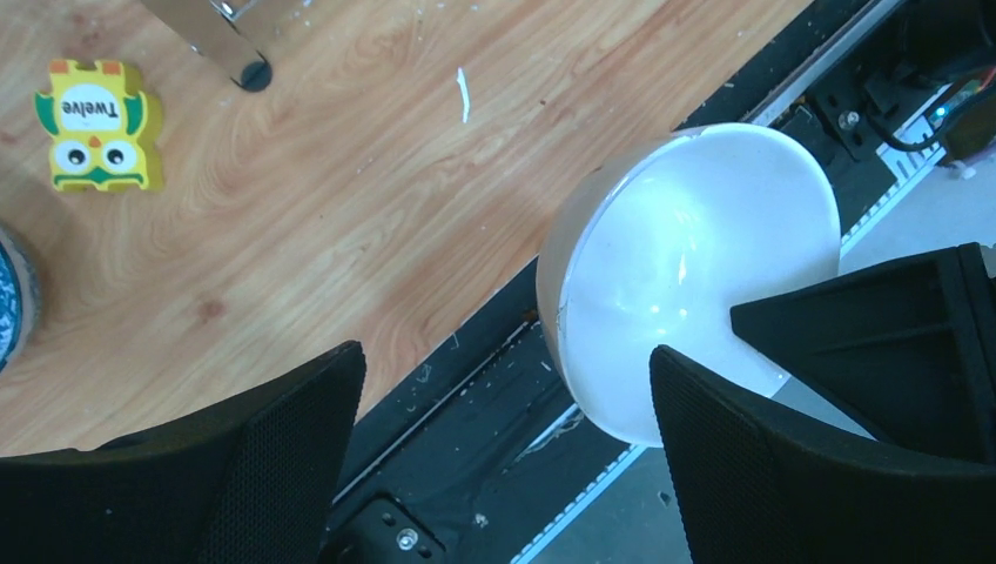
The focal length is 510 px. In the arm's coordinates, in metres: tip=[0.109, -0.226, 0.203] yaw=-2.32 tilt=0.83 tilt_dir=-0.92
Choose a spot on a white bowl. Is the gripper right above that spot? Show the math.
White bowl: pixel (697, 228)
Where the gripper would land: (454, 298)
Error right in the picture ≈ 0.090 m
Error up in the picture ≈ 0.041 m
Picture right, in the arm's axes = (cos(yaw), sin(yaw)) = (cos(-2.32), sin(-2.32)) = (-0.681, -0.732)
Picture up, in the arm's axes = (-sin(yaw), cos(yaw)) = (0.732, -0.681)
Move = error right × picture right + error up × picture up = 0.090 × (-0.681, -0.732) + 0.041 × (0.732, -0.681) = (-0.031, -0.094) m
Goal = tip + move = (0.109, -0.226) + (-0.031, -0.094) = (0.078, -0.320) m
Distance to move = √((-0.031)² + (-0.094)²) = 0.099 m
Lined up (within 0.02 m)? 0.099 ≥ 0.02, so no
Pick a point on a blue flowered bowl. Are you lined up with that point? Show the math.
Blue flowered bowl: pixel (19, 279)
Where the gripper would land: (454, 298)
Error right in the picture ≈ -0.216 m
Error up in the picture ≈ 0.013 m
Picture right, in the arm's axes = (cos(yaw), sin(yaw)) = (cos(-2.32), sin(-2.32)) = (-0.681, -0.732)
Picture up, in the arm's axes = (-sin(yaw), cos(yaw)) = (0.732, -0.681)
Move = error right × picture right + error up × picture up = -0.216 × (-0.681, -0.732) + 0.013 × (0.732, -0.681) = (0.157, 0.149) m
Goal = tip + move = (0.109, -0.226) + (0.157, 0.149) = (0.266, -0.077) m
Distance to move = √(0.157² + 0.149²) = 0.216 m
Lined up (within 0.02 m)? 0.216 ≥ 0.02, so no
